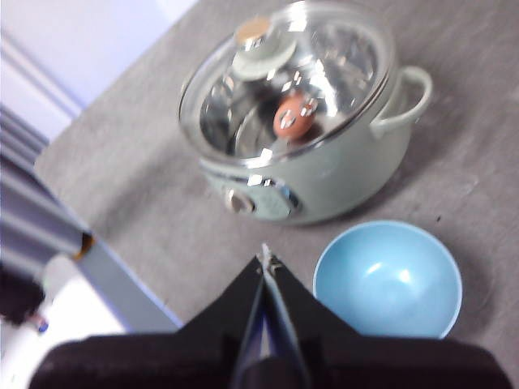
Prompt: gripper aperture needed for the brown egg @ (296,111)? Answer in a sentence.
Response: The brown egg @ (296,111) has a width of 3.5cm.

